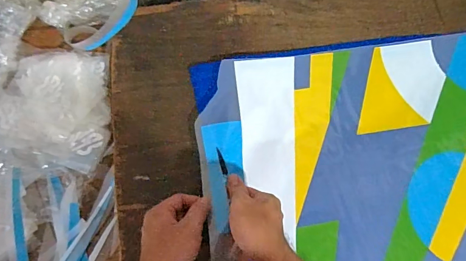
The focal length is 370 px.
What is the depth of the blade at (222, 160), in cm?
49.4
